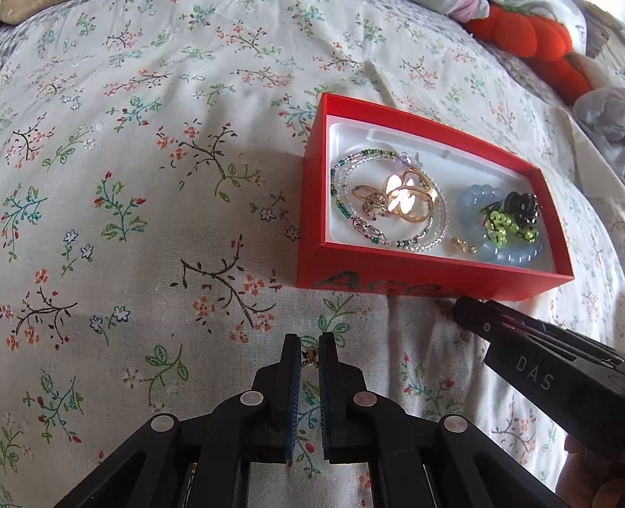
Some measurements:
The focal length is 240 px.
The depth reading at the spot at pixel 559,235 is 6 in.
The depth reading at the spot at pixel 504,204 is 6 in.
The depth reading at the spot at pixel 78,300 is 4 in.
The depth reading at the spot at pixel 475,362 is 6 in.
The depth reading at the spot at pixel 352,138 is 6 in.
